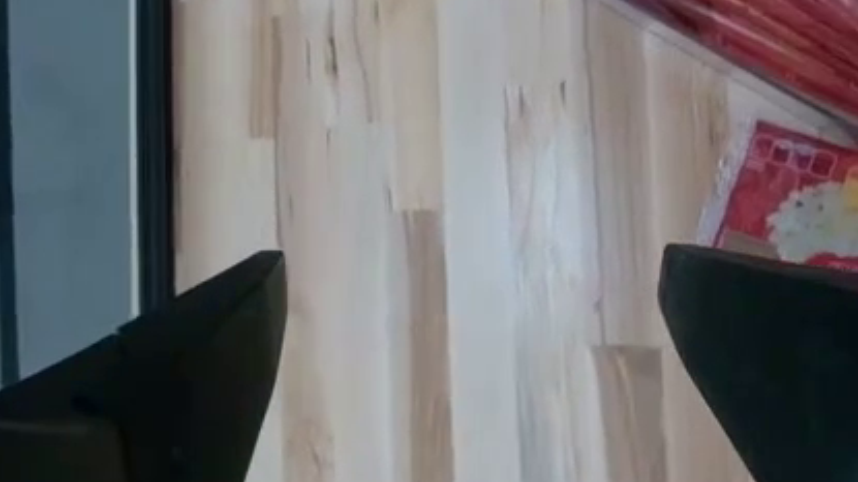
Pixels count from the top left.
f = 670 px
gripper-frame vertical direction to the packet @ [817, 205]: Down.
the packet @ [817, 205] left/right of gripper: Right.
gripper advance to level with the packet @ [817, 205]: 22.5 cm.
